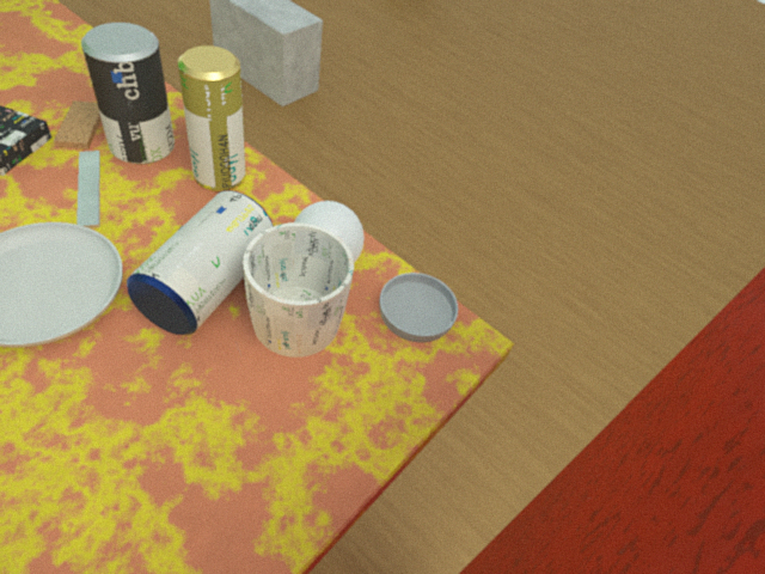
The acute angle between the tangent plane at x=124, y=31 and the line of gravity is 90°.
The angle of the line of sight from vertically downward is 40°.
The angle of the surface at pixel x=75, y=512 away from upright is 90°.
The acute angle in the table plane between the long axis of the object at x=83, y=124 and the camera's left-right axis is 87°.
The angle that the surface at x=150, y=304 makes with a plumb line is 0°.
